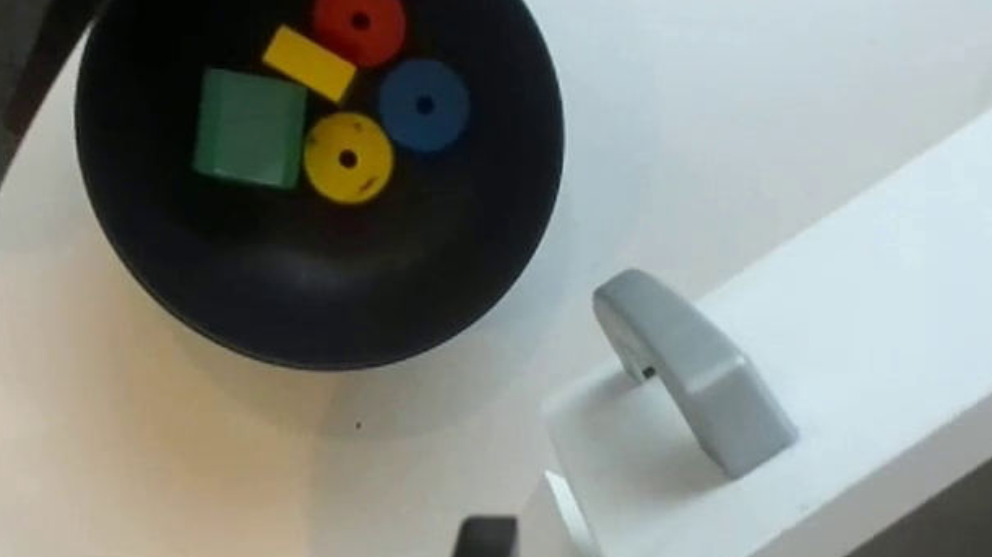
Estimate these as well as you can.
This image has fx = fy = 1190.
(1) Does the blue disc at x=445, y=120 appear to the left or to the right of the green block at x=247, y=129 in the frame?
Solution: right
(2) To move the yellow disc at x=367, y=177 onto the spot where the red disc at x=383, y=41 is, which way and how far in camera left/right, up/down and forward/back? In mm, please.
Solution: right by 9, up by 51, back by 11
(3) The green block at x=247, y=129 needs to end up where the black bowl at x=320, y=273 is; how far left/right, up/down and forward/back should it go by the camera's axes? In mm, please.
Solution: right by 21, down by 52, forward by 27
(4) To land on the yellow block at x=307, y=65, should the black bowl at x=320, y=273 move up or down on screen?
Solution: up
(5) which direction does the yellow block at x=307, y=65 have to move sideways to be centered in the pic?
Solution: right
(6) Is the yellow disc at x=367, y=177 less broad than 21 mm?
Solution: no
